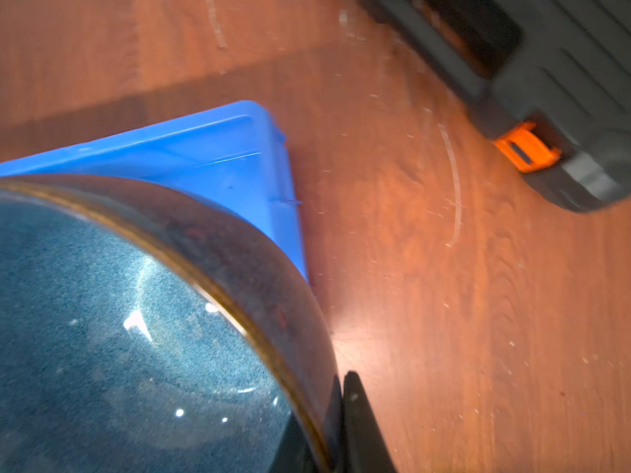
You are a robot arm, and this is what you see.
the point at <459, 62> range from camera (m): 0.22
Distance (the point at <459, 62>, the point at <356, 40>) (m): 0.11
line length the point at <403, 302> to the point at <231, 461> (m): 0.22
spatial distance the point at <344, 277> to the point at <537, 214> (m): 0.20
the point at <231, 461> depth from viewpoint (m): 0.13
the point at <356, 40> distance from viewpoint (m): 0.29
